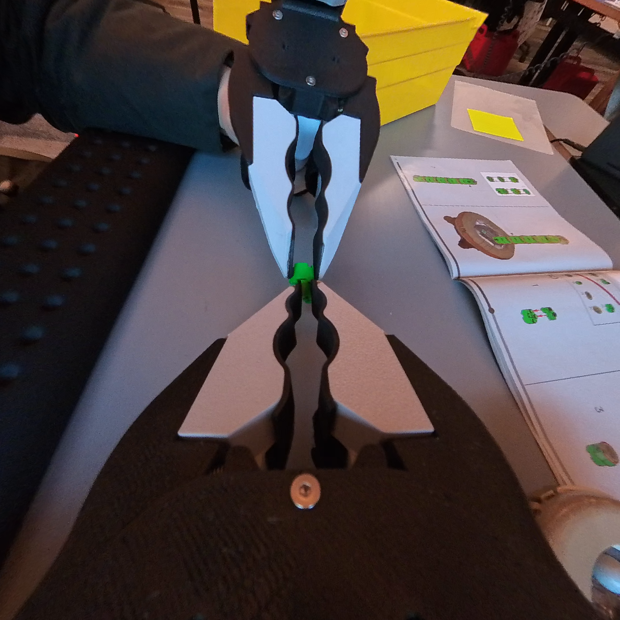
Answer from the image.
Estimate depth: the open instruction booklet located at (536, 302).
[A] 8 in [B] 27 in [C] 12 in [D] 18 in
[A]
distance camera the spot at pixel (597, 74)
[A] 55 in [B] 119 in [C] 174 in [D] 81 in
[B]
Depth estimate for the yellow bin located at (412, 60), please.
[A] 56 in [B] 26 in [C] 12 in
[C]
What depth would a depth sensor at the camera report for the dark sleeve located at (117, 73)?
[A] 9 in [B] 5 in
[A]
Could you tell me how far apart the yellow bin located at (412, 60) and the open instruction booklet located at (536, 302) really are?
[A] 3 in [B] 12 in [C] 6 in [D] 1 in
[B]
